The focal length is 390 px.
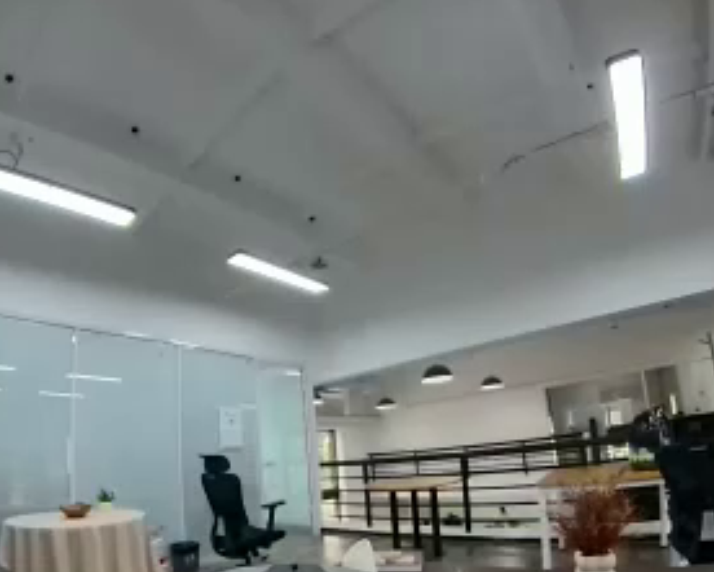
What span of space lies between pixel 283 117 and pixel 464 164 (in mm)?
1803

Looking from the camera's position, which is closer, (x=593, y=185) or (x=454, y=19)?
(x=454, y=19)

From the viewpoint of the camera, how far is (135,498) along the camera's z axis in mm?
2794

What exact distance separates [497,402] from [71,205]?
20.678 feet

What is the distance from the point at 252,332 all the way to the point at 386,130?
2.783m

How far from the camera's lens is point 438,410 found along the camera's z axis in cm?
611.3

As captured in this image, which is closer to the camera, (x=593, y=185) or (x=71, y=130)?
(x=71, y=130)

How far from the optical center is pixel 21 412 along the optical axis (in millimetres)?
2318

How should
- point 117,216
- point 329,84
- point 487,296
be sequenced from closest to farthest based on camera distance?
point 117,216 → point 329,84 → point 487,296

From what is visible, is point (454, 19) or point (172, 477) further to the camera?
point (172, 477)

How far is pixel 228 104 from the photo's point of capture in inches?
113.82

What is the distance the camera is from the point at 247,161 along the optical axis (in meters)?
3.460

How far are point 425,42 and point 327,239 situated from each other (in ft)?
8.258

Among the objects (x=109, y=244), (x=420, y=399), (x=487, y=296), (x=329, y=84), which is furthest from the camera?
(x=420, y=399)

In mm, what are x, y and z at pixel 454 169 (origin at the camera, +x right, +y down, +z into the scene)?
(967, -1168, 3954)

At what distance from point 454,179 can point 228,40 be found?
252.1cm

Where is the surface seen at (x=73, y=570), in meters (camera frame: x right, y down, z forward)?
(-1.598, 1.567, 1.477)

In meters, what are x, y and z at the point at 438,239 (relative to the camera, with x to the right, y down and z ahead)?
(0.984, -0.573, 4.829)

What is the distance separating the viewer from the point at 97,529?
1.650 meters

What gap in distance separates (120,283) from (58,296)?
25.71 inches

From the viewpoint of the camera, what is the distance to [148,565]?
6.450 feet

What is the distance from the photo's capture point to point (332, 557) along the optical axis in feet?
10.910

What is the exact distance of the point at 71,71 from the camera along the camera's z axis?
2.229 meters
